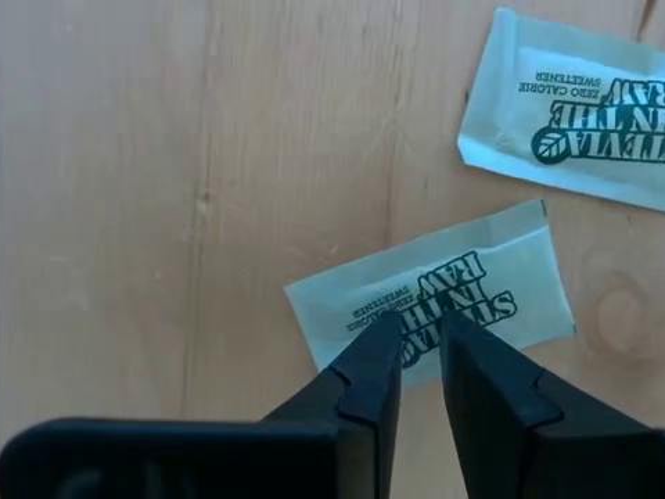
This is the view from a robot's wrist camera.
Determine the distance from the surface at (305, 276) to the surface at (565, 349). (Unit: millimetres) Tell me briefly.
Answer:
I get 59 mm.
Who is nearer to the camera, the surface at (305, 276) or the surface at (590, 408)? Tell me briefly.
Answer:
The closer one is the surface at (590, 408).
What is the true 3D distance from the surface at (588, 365) to the surface at (122, 289)? (Unit: millimetres) Tell me briefly.
Answer:
Just about 102 mm.
Estimate the distance between the camera and the surface at (122, 289). (Unit: millimetres) Tell me briefly.
Answer:
About 98 mm.
Is the surface at (588, 365) nearer than 120 mm to the camera or not? (Y/N)
Answer:
Y
